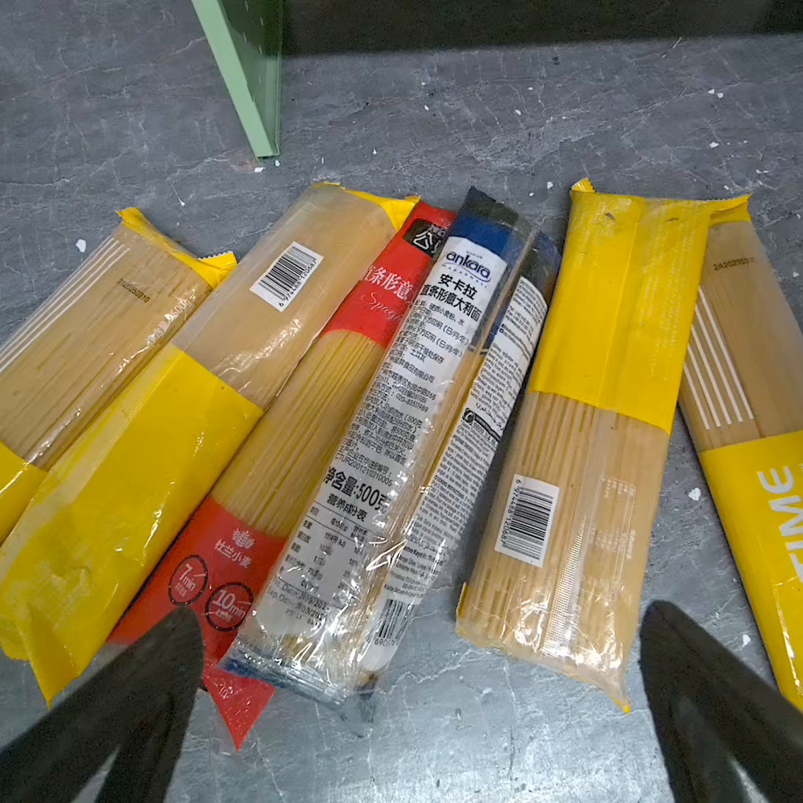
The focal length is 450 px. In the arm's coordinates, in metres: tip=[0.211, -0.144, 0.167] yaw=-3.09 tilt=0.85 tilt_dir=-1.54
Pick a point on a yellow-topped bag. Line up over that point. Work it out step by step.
Yellow-topped bag: at (550, 600)
Spot straight below the gripper: (410, 604)
Offset right in the picture ≈ 0.067 m
Offset up in the picture ≈ 0.002 m
Picture right, in the arm's axes = (cos(yaw), sin(yaw)) = (cos(-3.09), sin(-3.09)) = (-0.999, -0.052)
Picture up, in the arm's axes = (-sin(yaw), cos(yaw)) = (0.052, -0.999)
Move = offset right × picture right + offset up × picture up = 0.067 × (-0.999, -0.052) + 0.002 × (0.052, -0.999) = (-0.067, -0.005) m
New position = tip + move = (0.211, -0.144) + (-0.067, -0.005) = (0.144, -0.149) m
Length of the move = √((-0.067)² + (-0.005)²) = 0.067 m
Already lined up (within 0.02 m)? 0.067 ≥ 0.02, so no
